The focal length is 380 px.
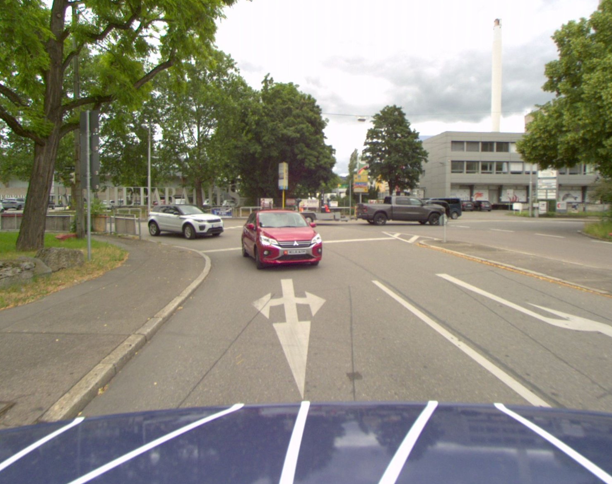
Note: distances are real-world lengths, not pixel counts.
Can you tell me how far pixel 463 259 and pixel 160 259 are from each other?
9.28 meters

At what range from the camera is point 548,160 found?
24.0m

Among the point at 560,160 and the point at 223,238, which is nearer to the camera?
the point at 223,238

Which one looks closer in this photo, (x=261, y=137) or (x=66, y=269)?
(x=66, y=269)

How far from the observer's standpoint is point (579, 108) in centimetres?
2033

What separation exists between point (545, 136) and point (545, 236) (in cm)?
570

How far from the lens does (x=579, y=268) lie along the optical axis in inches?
401

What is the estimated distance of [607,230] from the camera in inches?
755

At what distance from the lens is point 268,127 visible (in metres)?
34.2

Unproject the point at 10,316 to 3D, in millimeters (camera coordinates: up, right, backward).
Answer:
(-1064, -4300, -5588)

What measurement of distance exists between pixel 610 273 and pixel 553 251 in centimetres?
454

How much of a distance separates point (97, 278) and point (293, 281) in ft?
14.5

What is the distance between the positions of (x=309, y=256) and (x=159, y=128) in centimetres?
3397

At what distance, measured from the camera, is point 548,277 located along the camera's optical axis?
8.38m

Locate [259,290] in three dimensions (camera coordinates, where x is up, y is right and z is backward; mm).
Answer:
(-951, -927, -7714)

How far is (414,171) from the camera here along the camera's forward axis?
3824 cm

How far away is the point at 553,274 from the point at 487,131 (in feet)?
191

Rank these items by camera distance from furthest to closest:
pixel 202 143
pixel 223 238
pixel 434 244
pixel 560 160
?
1. pixel 202 143
2. pixel 560 160
3. pixel 223 238
4. pixel 434 244

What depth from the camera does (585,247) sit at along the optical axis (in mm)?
15665

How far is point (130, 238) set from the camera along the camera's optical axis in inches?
701

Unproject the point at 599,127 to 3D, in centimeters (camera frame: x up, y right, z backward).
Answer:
(570, 1452, -1821)

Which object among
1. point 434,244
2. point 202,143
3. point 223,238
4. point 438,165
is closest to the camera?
point 434,244

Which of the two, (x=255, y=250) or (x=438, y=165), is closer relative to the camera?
(x=255, y=250)
